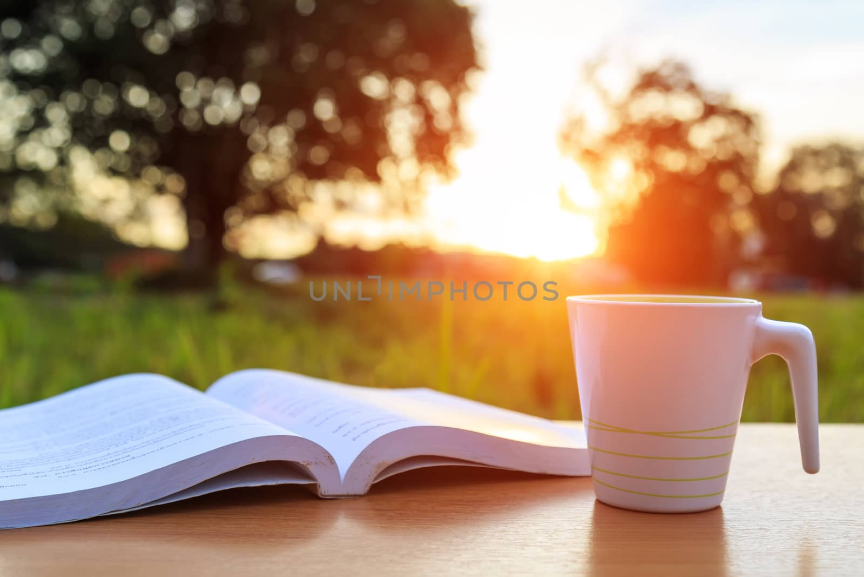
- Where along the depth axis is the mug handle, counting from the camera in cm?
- roughly 38.3 cm
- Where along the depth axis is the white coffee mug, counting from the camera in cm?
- roughly 37.3 cm
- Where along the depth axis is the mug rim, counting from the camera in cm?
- roughly 43.9 cm
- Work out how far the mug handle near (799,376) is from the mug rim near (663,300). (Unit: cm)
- roughly 7.8 cm
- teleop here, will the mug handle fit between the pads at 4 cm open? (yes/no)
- yes
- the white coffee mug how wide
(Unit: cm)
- roughly 9.4 cm
